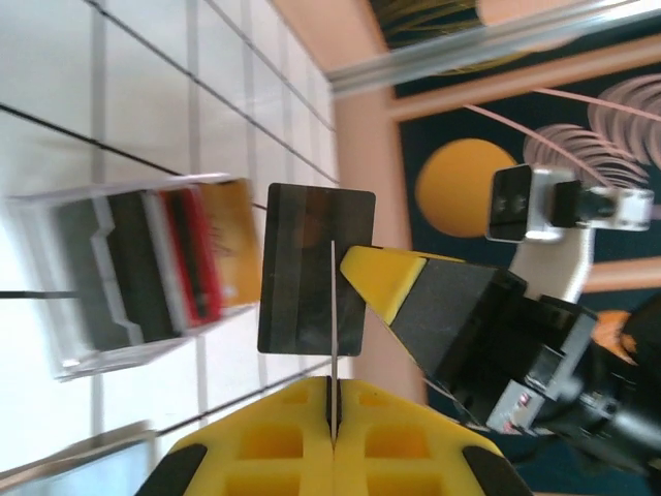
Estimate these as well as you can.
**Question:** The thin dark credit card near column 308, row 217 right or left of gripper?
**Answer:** Left

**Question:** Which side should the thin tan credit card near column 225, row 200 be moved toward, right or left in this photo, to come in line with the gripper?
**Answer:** Right

